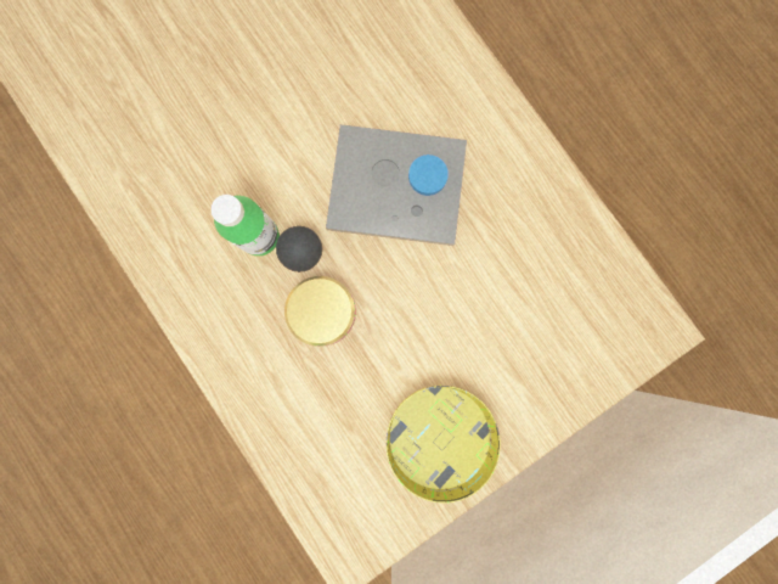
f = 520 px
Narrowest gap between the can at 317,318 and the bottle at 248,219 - 0.059 metres
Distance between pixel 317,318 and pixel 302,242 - 0.092 metres
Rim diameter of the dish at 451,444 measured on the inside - 0.130 metres
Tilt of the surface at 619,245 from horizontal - 0°
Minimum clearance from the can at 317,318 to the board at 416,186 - 0.062 metres
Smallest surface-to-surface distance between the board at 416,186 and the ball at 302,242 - 0.016 metres
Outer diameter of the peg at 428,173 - 0.049 metres
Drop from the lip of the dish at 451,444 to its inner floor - 0.039 metres
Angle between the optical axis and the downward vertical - 5°
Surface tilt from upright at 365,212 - 90°
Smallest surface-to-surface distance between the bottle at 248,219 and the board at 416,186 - 0.061 metres
